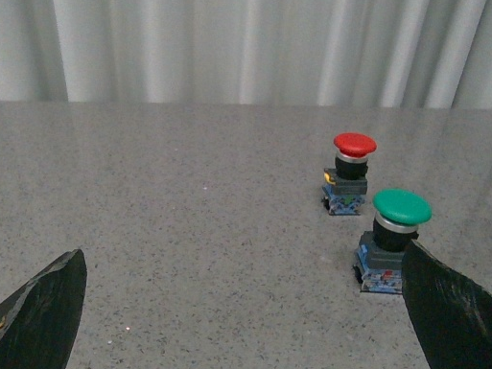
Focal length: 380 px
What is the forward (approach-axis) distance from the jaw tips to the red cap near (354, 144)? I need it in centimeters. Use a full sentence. The gripper's remaining advance to be level with the red cap near (354, 144) is 24.4 centimeters.
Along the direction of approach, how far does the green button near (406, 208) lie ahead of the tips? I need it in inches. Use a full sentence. Only counting the approach direction, the green button near (406, 208) is forward of the fingertip plane by 5.5 inches.
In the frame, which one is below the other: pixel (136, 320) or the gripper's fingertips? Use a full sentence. Pixel (136, 320) appears below the gripper's fingertips in the frame.
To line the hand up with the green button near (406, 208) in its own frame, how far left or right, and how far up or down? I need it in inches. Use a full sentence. Move the gripper 5.2 inches to the right and 3.2 inches down.
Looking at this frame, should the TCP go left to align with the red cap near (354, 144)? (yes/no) no
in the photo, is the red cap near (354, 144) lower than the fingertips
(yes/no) No.
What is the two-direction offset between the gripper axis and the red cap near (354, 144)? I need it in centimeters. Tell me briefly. Move 13.2 centimeters to the right and 8.0 centimeters down.
